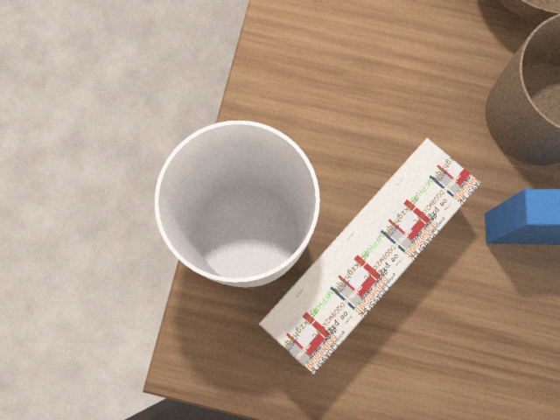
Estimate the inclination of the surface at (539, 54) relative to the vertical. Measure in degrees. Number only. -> 3
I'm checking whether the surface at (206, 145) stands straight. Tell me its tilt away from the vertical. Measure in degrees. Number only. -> 2
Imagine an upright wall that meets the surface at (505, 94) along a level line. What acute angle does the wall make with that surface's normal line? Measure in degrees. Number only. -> 89
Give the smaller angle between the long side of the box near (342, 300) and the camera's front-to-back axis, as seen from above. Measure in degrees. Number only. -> 44
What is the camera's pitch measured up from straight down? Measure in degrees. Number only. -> 11
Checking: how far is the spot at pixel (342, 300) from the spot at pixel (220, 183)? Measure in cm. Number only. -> 12.9
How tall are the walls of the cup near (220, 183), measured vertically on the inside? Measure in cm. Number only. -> 12.8
